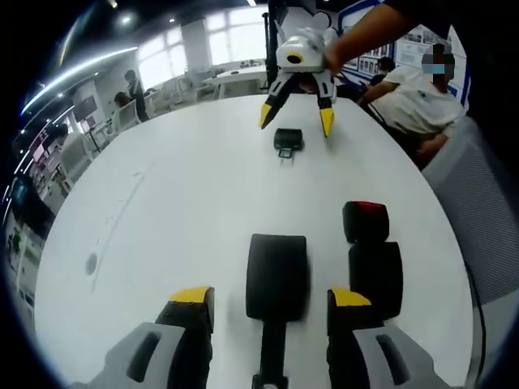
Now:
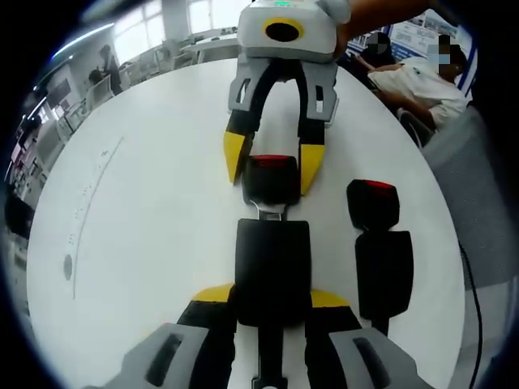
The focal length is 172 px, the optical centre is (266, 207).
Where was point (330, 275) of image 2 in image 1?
[325, 278]
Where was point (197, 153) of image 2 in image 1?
[219, 179]
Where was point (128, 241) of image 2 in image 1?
[156, 244]
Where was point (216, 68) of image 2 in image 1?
[237, 104]
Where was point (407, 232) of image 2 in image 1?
[395, 243]
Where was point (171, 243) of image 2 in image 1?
[193, 247]
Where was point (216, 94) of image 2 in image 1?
[236, 129]
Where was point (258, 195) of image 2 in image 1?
moved
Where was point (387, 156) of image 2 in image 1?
[385, 178]
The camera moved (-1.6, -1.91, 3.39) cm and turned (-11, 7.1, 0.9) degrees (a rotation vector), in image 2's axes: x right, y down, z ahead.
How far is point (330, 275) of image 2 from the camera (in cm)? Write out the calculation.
In image 1: (325, 278)
Lens distortion: too large to triangulate
Depth by eye ≈ 12.8 cm
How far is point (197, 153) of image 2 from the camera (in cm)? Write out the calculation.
In image 1: (219, 179)
Lens distortion: too large to triangulate
Depth by eye ≈ 18.4 cm
